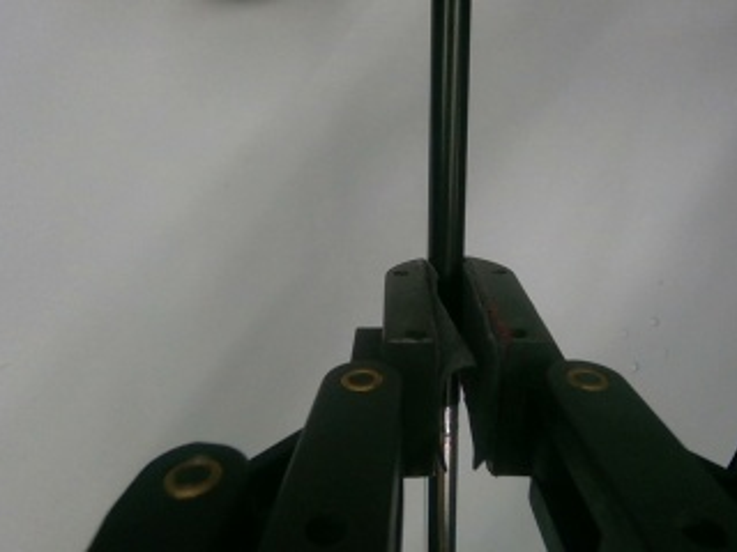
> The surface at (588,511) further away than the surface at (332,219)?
no
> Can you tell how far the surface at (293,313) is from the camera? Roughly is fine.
23 cm
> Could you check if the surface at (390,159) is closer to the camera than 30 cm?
yes
